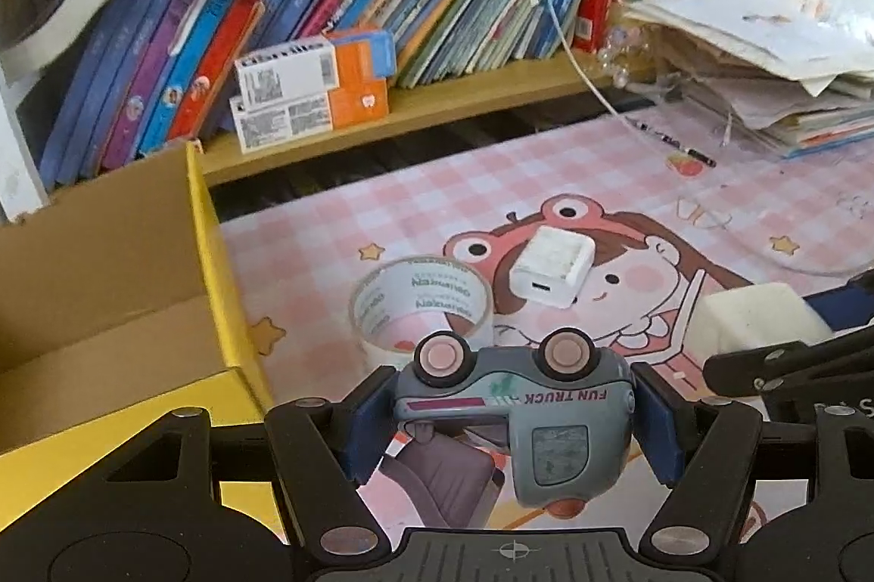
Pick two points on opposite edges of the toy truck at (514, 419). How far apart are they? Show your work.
Actual size ≈ 5.3 cm
Opposite edges: (398, 422), (632, 416)
Apparent size = √((632 - 398)² + (422 - 416)²) = 234 px
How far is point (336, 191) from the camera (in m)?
0.49
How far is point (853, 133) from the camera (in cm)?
57.8
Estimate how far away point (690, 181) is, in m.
0.51
